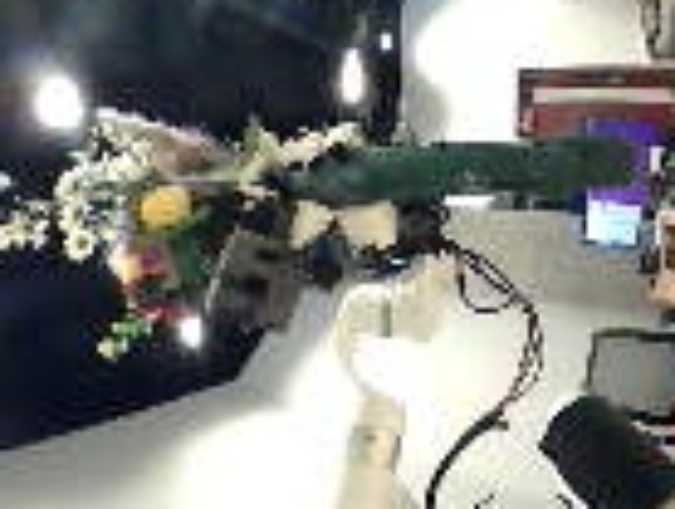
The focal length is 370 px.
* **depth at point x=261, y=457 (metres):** 2.1
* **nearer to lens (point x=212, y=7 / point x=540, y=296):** point x=540, y=296
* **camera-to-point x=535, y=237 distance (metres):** 2.1
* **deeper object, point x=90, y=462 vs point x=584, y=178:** point x=90, y=462
